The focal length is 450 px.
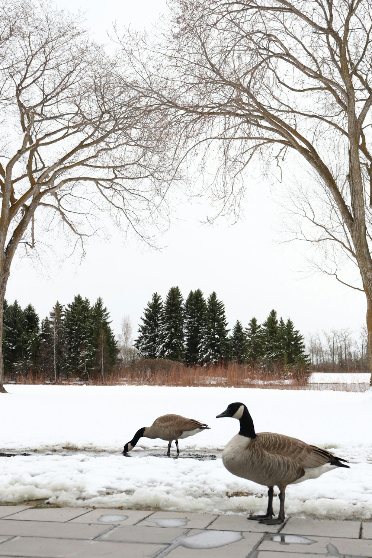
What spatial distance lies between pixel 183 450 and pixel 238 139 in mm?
7885

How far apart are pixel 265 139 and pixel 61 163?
8107mm

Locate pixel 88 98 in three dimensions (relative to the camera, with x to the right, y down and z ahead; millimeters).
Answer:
(-3458, -6409, 16078)

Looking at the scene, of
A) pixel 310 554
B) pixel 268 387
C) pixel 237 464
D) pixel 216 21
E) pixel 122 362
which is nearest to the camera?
pixel 310 554

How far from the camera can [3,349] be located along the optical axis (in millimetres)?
49594

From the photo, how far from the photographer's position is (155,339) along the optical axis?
50.2m

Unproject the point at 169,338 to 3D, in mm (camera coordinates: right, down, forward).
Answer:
(-1732, 6351, 48594)

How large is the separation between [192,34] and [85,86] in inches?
285

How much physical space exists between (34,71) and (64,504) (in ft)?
52.2

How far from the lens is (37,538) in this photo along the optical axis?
10.1ft

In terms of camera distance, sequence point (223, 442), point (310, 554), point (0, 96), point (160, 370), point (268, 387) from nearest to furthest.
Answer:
point (310, 554) → point (223, 442) → point (0, 96) → point (268, 387) → point (160, 370)

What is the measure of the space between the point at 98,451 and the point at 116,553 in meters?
4.30

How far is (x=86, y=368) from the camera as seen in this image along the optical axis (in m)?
47.2

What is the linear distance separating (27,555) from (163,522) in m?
1.09

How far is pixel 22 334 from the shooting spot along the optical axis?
4991cm

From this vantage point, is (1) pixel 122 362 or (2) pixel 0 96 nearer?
(2) pixel 0 96

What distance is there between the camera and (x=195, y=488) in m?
4.57

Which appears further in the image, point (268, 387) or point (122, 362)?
point (122, 362)

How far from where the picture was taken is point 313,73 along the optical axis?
12.4 m

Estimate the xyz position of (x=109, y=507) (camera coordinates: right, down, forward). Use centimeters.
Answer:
(-67, 201, 400)

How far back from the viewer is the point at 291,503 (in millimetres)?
4074

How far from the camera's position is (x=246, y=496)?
14.5ft
